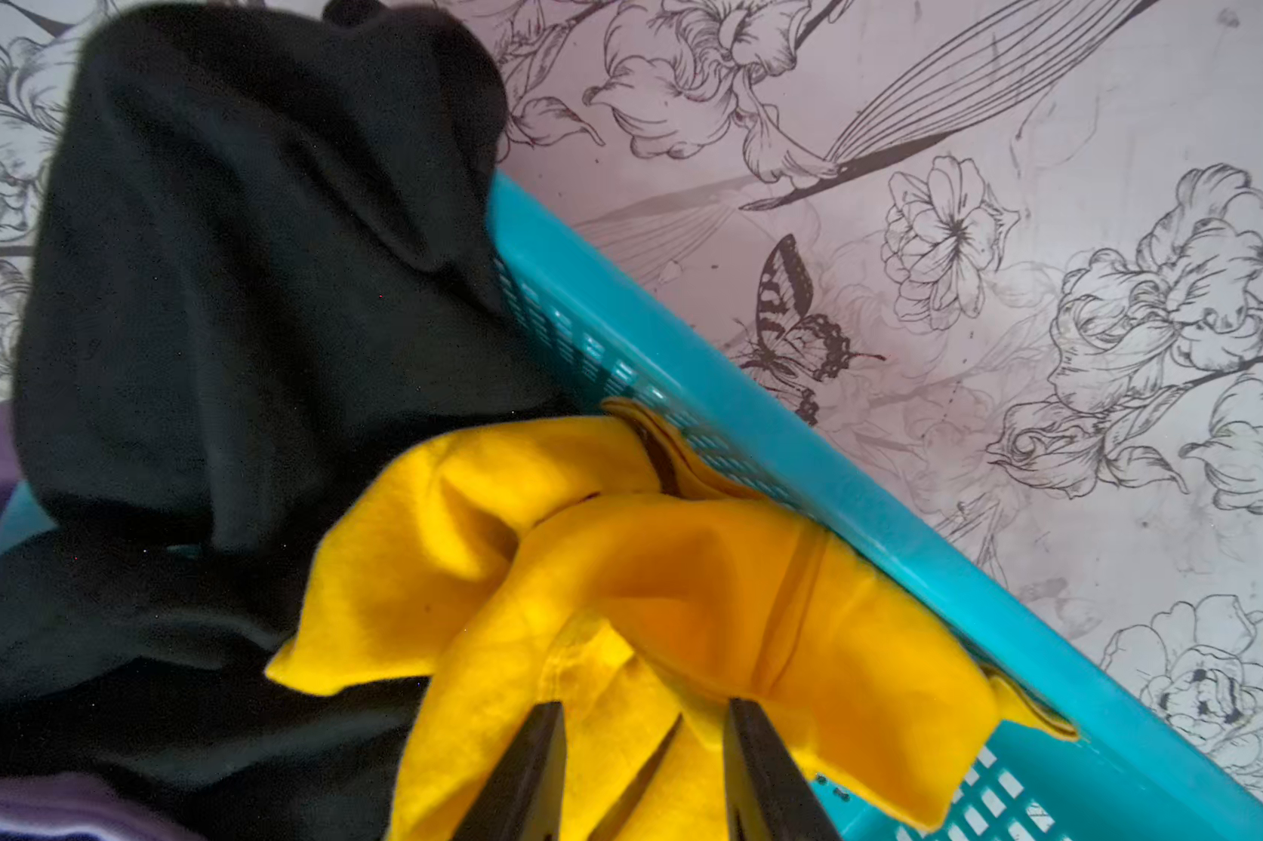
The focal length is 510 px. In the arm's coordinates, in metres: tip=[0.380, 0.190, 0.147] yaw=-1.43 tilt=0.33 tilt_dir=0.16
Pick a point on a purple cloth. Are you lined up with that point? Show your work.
Purple cloth: pixel (45, 840)
Spot straight below the gripper: (649, 519)
Gap right in the picture: about -0.147 m
Gap up in the picture: about -0.045 m
Picture right, in the arm's axes = (cos(yaw), sin(yaw)) = (cos(-1.43), sin(-1.43)) = (0.140, -0.990)
Picture up, in the arm's axes = (-sin(yaw), cos(yaw)) = (0.990, 0.140)
Move = gap right * picture right + gap up * picture up = -0.147 * (0.140, -0.990) + (-0.045) * (0.990, 0.140) = (-0.065, 0.139) m
Target = tip + move = (0.380, 0.190) + (-0.065, 0.139) = (0.315, 0.329) m
Length of the move = sqrt((-0.065)^2 + 0.139^2) = 0.153 m
Lined up (within 0.02 m)? 0.153 >= 0.02, so no
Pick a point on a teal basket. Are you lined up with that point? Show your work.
Teal basket: pixel (1107, 818)
Spot straight below the gripper: (649, 519)
Gap right in the picture: about 0.168 m
Gap up in the picture: about -0.086 m
Picture right, in the arm's axes = (cos(yaw), sin(yaw)) = (cos(-1.43), sin(-1.43)) = (0.140, -0.990)
Picture up, in the arm's axes = (-sin(yaw), cos(yaw)) = (0.990, 0.140)
Move = gap right * picture right + gap up * picture up = 0.168 * (0.140, -0.990) + (-0.086) * (0.990, 0.140) = (-0.062, -0.178) m
Target = tip + move = (0.380, 0.190) + (-0.062, -0.178) = (0.318, 0.012) m
Length of the move = sqrt((-0.062)^2 + (-0.178)^2) = 0.188 m
Lined up (within 0.02 m)? 0.188 >= 0.02, so no
